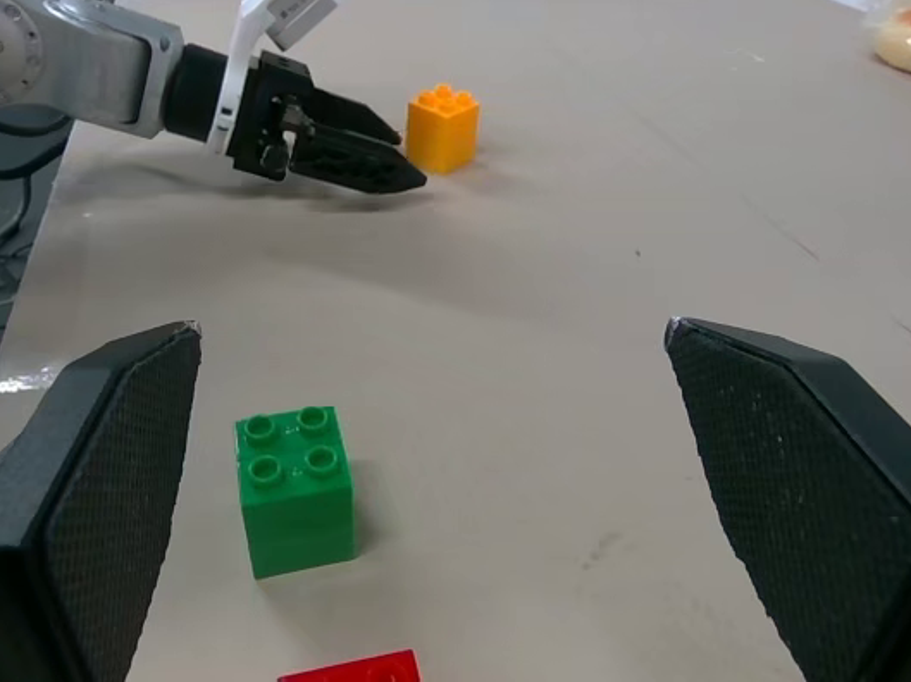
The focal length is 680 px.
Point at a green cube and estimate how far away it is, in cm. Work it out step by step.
Position in the image: (293, 462)
Edge pixels: (283, 414), (309, 567)
Apparent size = sqrt((309 - 283)^2 + (567 - 414)^2) = 155 px
Real size ≈ 4.6 cm
Depth = focal length * real size / apparent size = 680 * 4.6 / 155 = 20.2 cm
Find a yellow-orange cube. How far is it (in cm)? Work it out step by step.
Position in the image: (441, 123)
Edge pixels: (442, 85), (442, 173)
Apparent size = 173 - 85 = 88 px
Real size ≈ 5.2 cm
Depth = focal length * real size / apparent size = 680 * 5.2 / 88 = 40.2 cm
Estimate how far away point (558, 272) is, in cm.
32.2
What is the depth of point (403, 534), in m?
0.212
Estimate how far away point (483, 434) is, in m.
0.243
